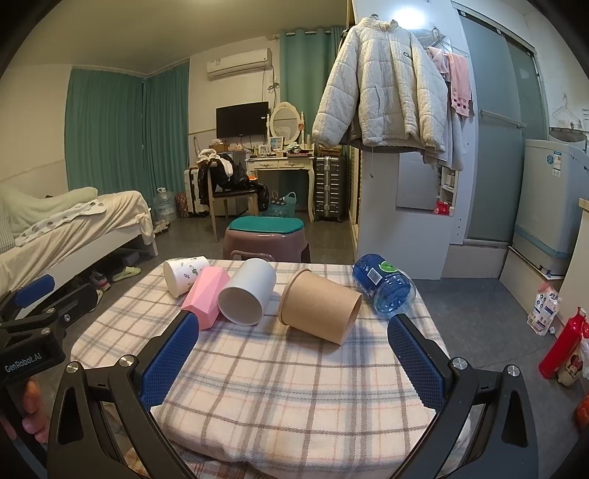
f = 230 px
From the camera's point of view, is point 344,171 more than 3.2 m away? (Y/N)
N
Estimate the camera's range to point 316,246.
Its depth is about 1.88 m.
I want to know how far point 396,156 is from the camera.
Depth: 1.07 m.
From where this photo was taken, how far away is point 398,345?
It's 0.09 m away.
How far does the camera sit from point 433,98?
Around 0.72 m.
Estimate the distance that separates point 344,171 and point 433,98.
Best guess: 1.56 m.
distance from point 261,85 to point 396,156?
Roughly 2.24 m.
